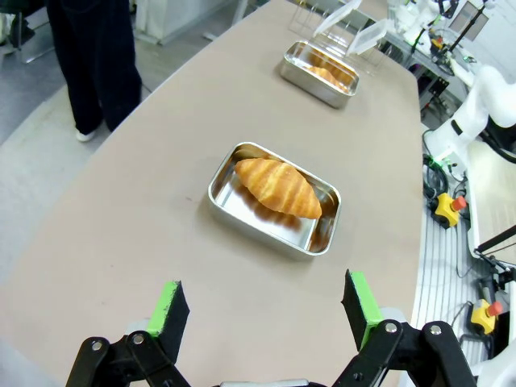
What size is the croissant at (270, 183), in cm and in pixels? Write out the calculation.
Actual size ~ 11.9 cm
Endpoints: (238, 176), (315, 195)
Apparent size = sqrt((315 - 238)**2 + (195 - 176)**2) = 79 px
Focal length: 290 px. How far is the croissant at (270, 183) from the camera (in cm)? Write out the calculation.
Distance from the camera = focal length * actual size / apparent size = 290 * 11.9 / 79 = 43.7 cm
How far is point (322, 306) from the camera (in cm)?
40.3
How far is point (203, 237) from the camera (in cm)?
40.1
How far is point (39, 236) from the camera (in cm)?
32.1
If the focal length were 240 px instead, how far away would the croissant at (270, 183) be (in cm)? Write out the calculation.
Distance from the camera = focal length * actual size / apparent size = 240 * 11.9 / 79 = 36.2 cm
